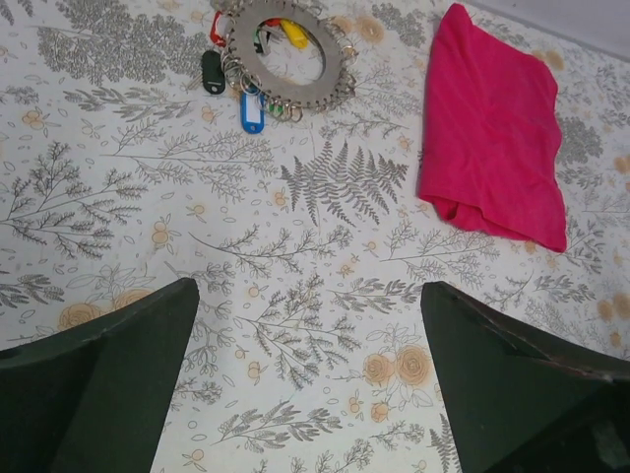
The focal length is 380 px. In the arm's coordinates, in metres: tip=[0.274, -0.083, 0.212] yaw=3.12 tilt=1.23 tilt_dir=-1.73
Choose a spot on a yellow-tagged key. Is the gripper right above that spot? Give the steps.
Yellow-tagged key: pixel (296, 34)
Where the gripper would land: (225, 334)
Gap right in the picture ≈ 0.052 m
Gap up in the picture ≈ 0.336 m
Picture right, in the arm's axes = (cos(yaw), sin(yaw)) = (cos(3.12), sin(3.12)) = (-1.000, 0.022)
Picture up, in the arm's axes = (-sin(yaw), cos(yaw)) = (-0.022, -1.000)
Move = gap right * picture right + gap up * picture up = 0.052 * (-1.000, 0.022) + 0.336 * (-0.022, -1.000) = (-0.059, -0.335) m
Goal = tip + move = (0.274, -0.083) + (-0.059, -0.335) = (0.215, -0.418) m
Length of the move = sqrt((-0.059)^2 + (-0.335)^2) = 0.340 m
Lined up (within 0.02 m)? 0.340 >= 0.02, so no
